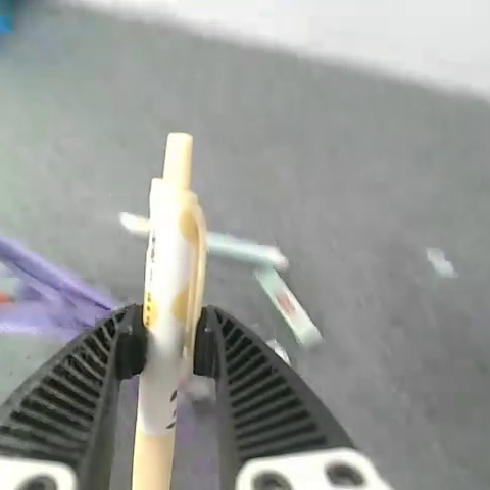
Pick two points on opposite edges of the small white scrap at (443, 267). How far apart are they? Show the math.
Actual size ≈ 3.0 cm
Edge pixels: (429, 248), (452, 278)
Apparent size = √((452 - 429)² + (278 - 248)²) = 38 px
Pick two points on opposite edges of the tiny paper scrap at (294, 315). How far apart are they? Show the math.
Actual size ≈ 7.3 cm
Edge pixels: (264, 270), (314, 344)
Apparent size = √((314 - 264)² + (344 - 270)²) = 89 px
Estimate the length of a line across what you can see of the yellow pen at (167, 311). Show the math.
Actual size ≈ 1.6 cm
Edge pixels: (143, 310), (199, 313)
Apparent size = √((199 - 143)² + (313 - 310)²) = 56 px
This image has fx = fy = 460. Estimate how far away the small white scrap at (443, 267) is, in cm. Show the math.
Distance from the camera = focal length × actual size / apparent size = 460 × 3.0 / 38 = 36.3 cm
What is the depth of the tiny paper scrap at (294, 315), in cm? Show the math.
Distance from the camera = focal length × actual size / apparent size = 460 × 7.3 / 89 = 37.7 cm
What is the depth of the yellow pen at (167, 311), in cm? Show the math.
Distance from the camera = focal length × actual size / apparent size = 460 × 1.6 / 56 = 13.1 cm
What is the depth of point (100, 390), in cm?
9.9
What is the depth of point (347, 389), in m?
0.34
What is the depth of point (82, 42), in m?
0.56
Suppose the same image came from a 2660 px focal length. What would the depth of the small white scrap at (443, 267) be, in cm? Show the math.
Distance from the camera = focal length × actual size / apparent size = 2660 × 3.0 / 38 = 210.0 cm
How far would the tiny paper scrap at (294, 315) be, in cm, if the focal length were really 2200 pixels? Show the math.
Distance from the camera = focal length × actual size / apparent size = 2200 × 7.3 / 89 = 180.4 cm
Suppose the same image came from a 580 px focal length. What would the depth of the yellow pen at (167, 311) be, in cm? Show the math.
Distance from the camera = focal length × actual size / apparent size = 580 × 1.6 / 56 = 16.6 cm
